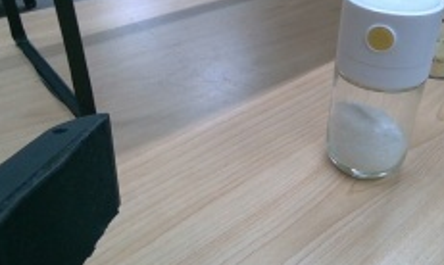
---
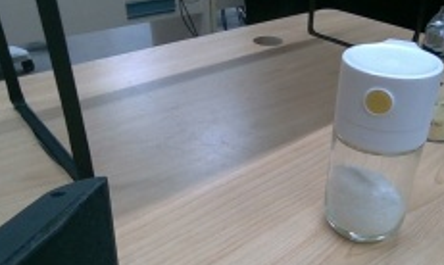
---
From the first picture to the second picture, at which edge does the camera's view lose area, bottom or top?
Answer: bottom
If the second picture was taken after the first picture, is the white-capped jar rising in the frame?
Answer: no
